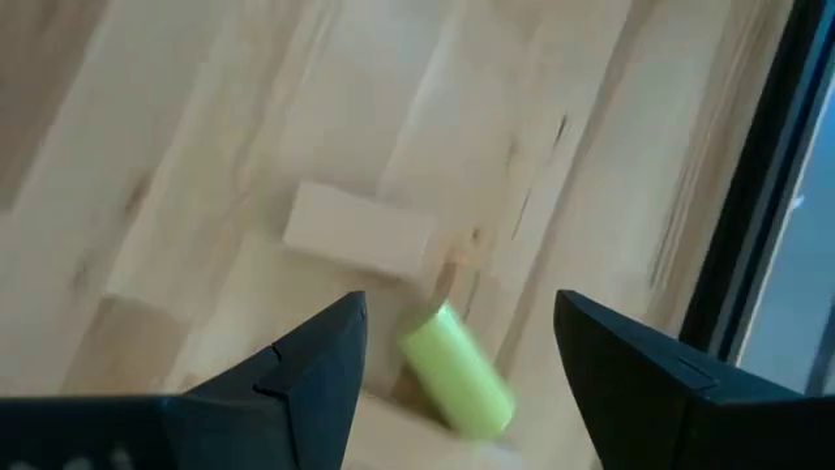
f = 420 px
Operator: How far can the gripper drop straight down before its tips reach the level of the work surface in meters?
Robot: 0.097
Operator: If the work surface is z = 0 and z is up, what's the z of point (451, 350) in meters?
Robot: 0.027
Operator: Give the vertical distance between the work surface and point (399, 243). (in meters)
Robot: 0.015
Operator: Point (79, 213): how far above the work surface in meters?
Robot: 0.000
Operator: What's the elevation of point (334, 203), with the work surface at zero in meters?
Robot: 0.016
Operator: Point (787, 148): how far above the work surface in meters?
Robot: 0.015
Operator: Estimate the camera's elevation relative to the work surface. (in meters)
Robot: 0.203
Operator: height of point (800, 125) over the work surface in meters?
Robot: 0.016
